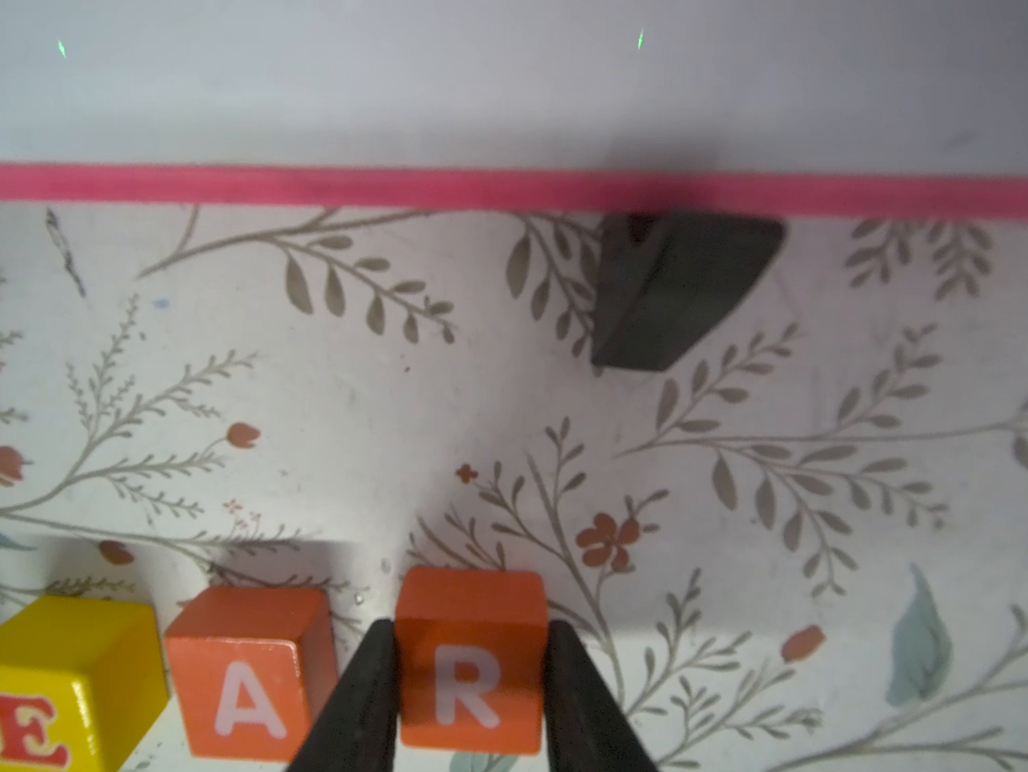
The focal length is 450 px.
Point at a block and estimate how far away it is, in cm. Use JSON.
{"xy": [470, 617], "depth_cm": 8.5}
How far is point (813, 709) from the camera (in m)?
0.101
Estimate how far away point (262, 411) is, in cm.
9.4
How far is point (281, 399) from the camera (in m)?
0.093
